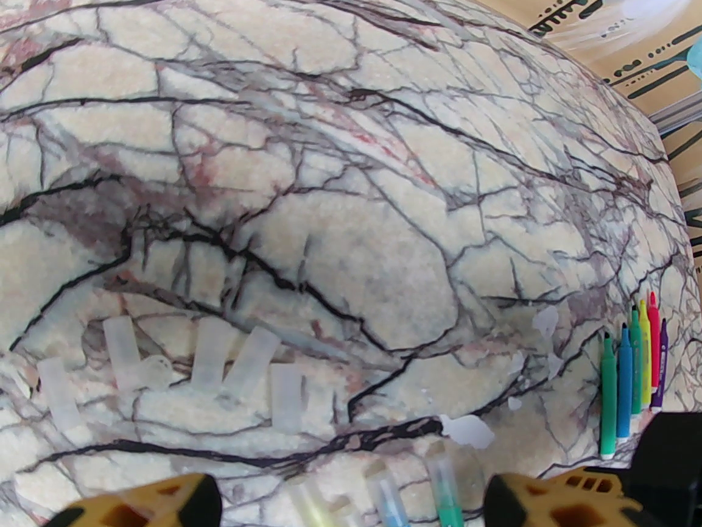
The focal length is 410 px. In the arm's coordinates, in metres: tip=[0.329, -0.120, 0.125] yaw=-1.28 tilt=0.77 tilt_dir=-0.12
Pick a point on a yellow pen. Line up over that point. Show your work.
Yellow pen: at (304, 493)
Going straight down, the gripper lands at: (251, 432)
Offset right in the picture: about 0.026 m
Offset up in the picture: about -0.034 m
Picture right, in the arm's axes = (cos(yaw), sin(yaw)) = (cos(-1.28), sin(-1.28)) = (0.287, -0.958)
Picture up, in the arm's axes = (-sin(yaw), cos(yaw)) = (0.958, 0.287)
Move = offset right * picture right + offset up * picture up = 0.026 * (0.287, -0.958) + (-0.034) * (0.958, 0.287) = (-0.025, -0.035) m
New position = tip + move = (0.329, -0.120) + (-0.025, -0.035) = (0.304, -0.155) m
Distance to move = sqrt((-0.025)^2 + (-0.035)^2) = 0.043 m
Lined up before moving (within 0.02 m)? 0.043 >= 0.02, so no
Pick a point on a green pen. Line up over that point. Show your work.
Green pen: at (439, 465)
Going straight down, the gripper lands at: (251, 432)
Offset right in the picture: about 0.117 m
Offset up in the picture: about -0.028 m
Picture right, in the arm's axes = (cos(yaw), sin(yaw)) = (cos(-1.28), sin(-1.28)) = (0.287, -0.958)
Picture up, in the arm's axes = (-sin(yaw), cos(yaw)) = (0.958, 0.287)
Move = offset right * picture right + offset up * picture up = 0.117 * (0.287, -0.958) + (-0.028) * (0.958, 0.287) = (0.007, -0.120) m
New position = tip + move = (0.329, -0.120) + (0.007, -0.120) = (0.336, -0.240) m
Distance to move = sqrt(0.007^2 + (-0.120)^2) = 0.120 m
Lined up before moving (within 0.02 m)? 0.120 >= 0.02, so no
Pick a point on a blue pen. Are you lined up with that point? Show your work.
Blue pen: at (626, 352)
Going straight down, the gripper lands at: (251, 432)
Offset right in the picture: about 0.352 m
Offset up in the picture: about 0.040 m
Picture right, in the arm's axes = (cos(yaw), sin(yaw)) = (cos(-1.28), sin(-1.28)) = (0.287, -0.958)
Picture up, in the arm's axes = (-sin(yaw), cos(yaw)) = (0.958, 0.287)
Move = offset right * picture right + offset up * picture up = 0.352 * (0.287, -0.958) + 0.040 * (0.958, 0.287) = (0.139, -0.326) m
New position = tip + move = (0.329, -0.120) + (0.139, -0.326) = (0.468, -0.446) m
Distance to move = sqrt(0.139^2 + (-0.326)^2) = 0.354 m
Lined up (within 0.02 m)? 0.354 >= 0.02, so no
